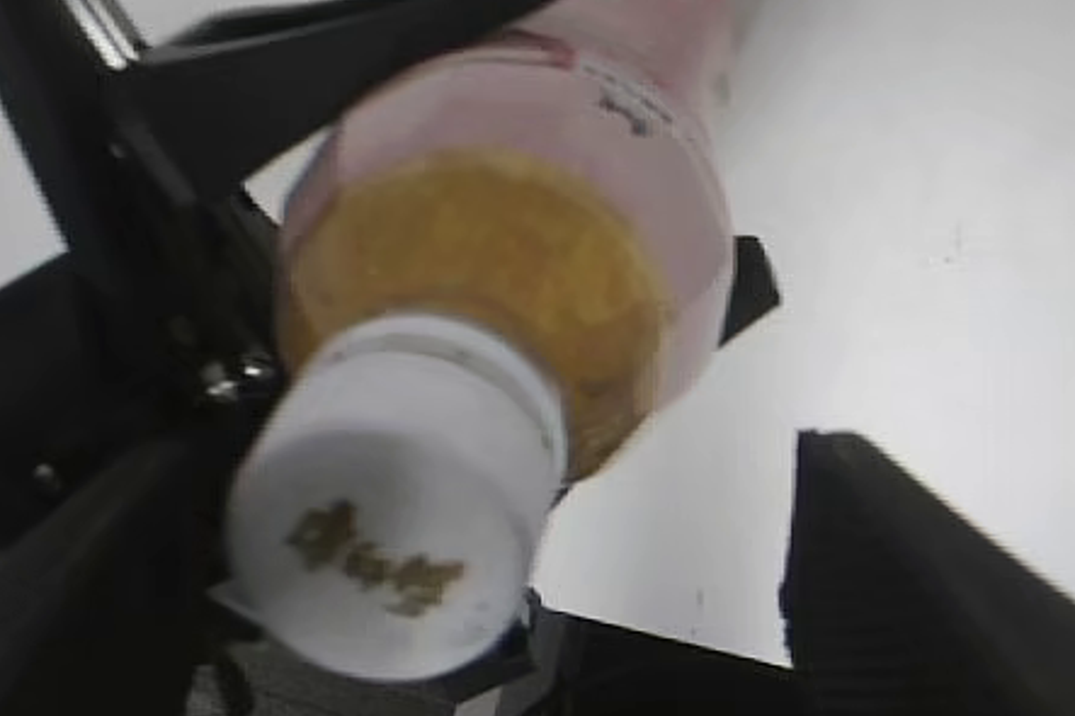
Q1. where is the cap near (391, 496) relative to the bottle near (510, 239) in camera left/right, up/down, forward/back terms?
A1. left 1.2 cm / down 2.7 cm / back 3.0 cm

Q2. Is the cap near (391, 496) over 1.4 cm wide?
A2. yep

